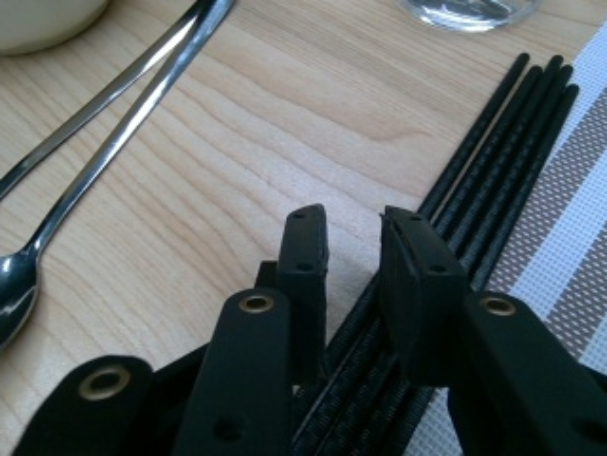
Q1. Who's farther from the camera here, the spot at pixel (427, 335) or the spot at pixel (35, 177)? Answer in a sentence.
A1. Of the two, the spot at pixel (427, 335) and the spot at pixel (35, 177), the farther is the spot at pixel (35, 177).

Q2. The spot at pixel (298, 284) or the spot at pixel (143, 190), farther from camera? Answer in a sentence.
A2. For the spot at pixel (298, 284) versus the spot at pixel (143, 190), the deeper object is the spot at pixel (143, 190).

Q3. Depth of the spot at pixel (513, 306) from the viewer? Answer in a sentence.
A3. The spot at pixel (513, 306) is at a depth of 68 mm.

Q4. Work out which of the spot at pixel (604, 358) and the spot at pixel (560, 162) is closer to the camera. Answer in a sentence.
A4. Measured from the camera, the closer of the spot at pixel (604, 358) and the spot at pixel (560, 162) is the spot at pixel (604, 358).

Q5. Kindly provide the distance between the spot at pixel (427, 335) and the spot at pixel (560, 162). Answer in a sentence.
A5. The estimated distance from the spot at pixel (560, 162) to the spot at pixel (427, 335) is 92 mm.

